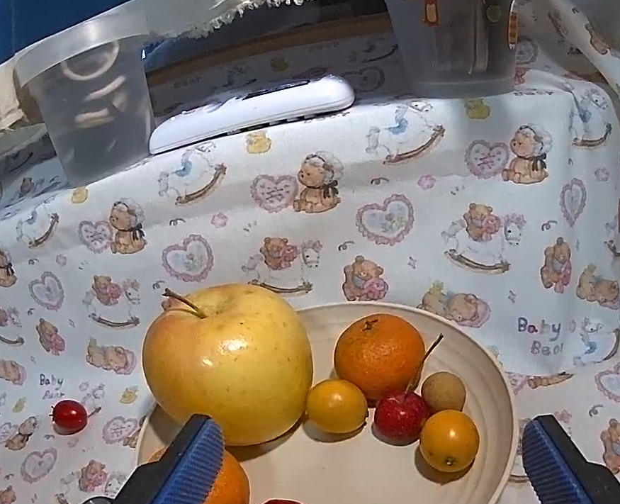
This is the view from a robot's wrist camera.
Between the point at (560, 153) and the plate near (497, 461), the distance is 19 cm.
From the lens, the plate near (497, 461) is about 16 cm away.
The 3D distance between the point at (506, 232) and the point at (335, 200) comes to 11 cm.
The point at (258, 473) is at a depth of 20 cm.
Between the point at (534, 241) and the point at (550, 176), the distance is 4 cm.
